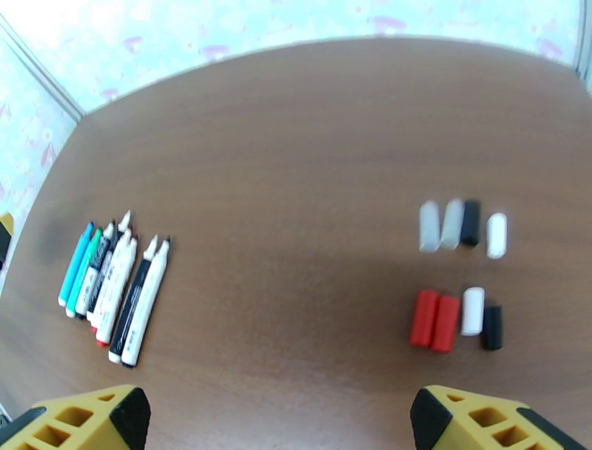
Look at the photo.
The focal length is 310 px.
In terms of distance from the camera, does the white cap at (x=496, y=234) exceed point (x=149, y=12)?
No
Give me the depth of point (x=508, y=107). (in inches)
10.2 in
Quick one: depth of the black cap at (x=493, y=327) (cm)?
17.9 cm
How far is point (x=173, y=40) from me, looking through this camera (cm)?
46.5 cm
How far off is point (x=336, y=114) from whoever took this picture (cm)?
32.1 cm
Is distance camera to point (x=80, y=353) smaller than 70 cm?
Yes
